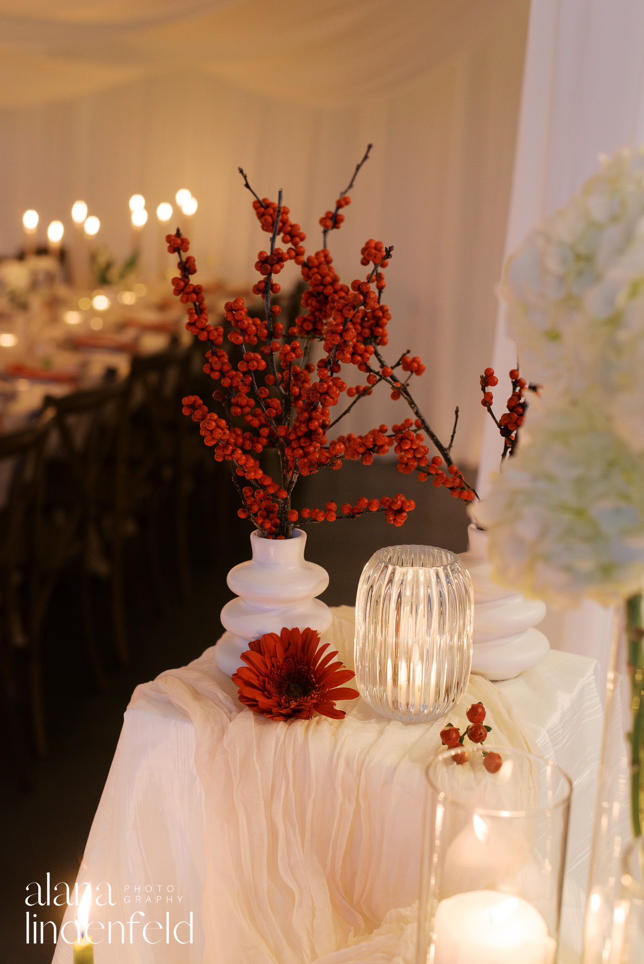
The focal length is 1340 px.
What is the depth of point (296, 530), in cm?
126.9
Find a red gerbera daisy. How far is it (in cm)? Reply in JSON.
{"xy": [293, 677], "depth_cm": 118.1}
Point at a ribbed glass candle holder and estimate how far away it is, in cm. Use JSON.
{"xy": [414, 632], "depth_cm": 115.1}
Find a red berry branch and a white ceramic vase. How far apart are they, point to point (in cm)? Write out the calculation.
Red berry branch: pixel (299, 385), depth: about 122.4 cm
White ceramic vase: pixel (501, 620), depth: about 126.0 cm
Difference across the image: about 28.9 cm
Depth difference = 126.0 - 122.4 = 3.6 cm
Total distance = sqrt(difference across the image^2 + depth difference^2) = sqrt(28.9^2 + 3.6^2) = 29.1 cm
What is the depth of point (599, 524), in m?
0.787
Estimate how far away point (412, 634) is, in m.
1.150
